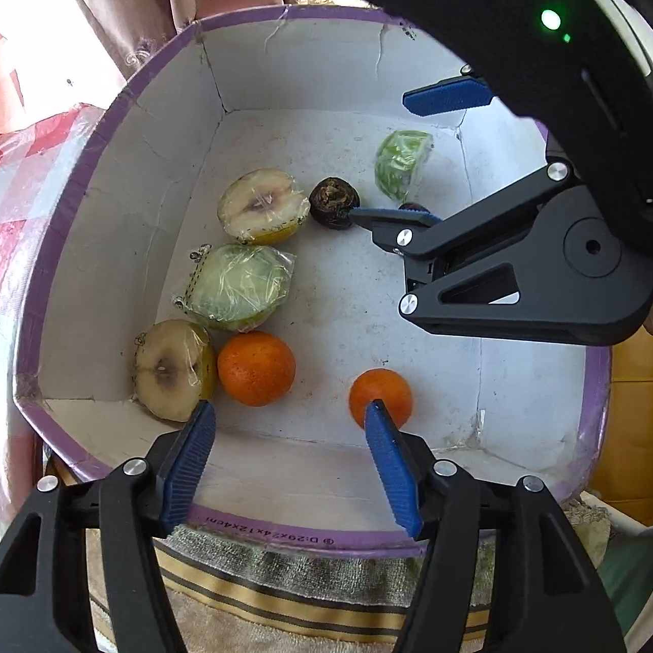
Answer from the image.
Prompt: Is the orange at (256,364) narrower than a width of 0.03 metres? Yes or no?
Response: no

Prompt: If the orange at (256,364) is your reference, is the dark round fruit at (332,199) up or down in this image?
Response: up

